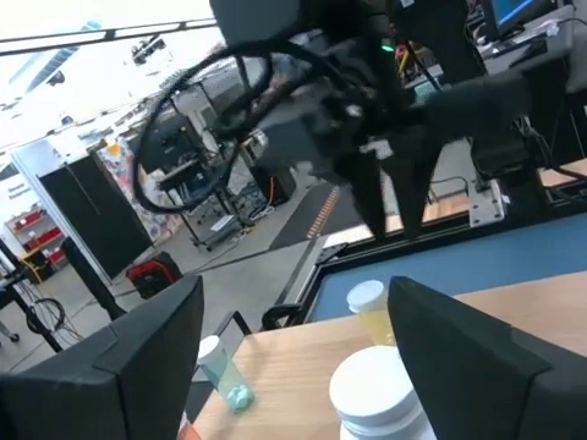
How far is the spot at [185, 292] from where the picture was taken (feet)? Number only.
0.3
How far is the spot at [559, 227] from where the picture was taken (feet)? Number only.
1.9
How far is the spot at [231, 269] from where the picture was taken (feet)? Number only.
11.4
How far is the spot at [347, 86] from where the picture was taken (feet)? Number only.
0.8
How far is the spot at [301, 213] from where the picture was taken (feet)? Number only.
12.8
